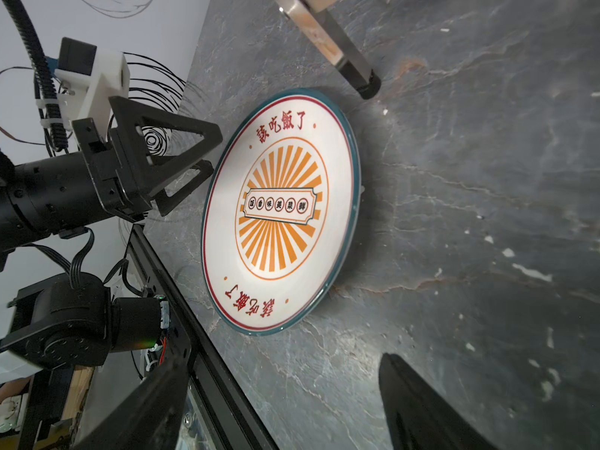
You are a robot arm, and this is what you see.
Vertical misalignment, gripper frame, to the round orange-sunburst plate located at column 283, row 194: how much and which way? Up 0.3 in.
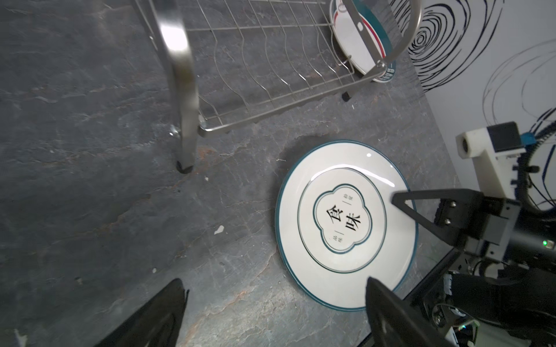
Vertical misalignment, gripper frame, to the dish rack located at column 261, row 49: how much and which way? Up 4.6 in.
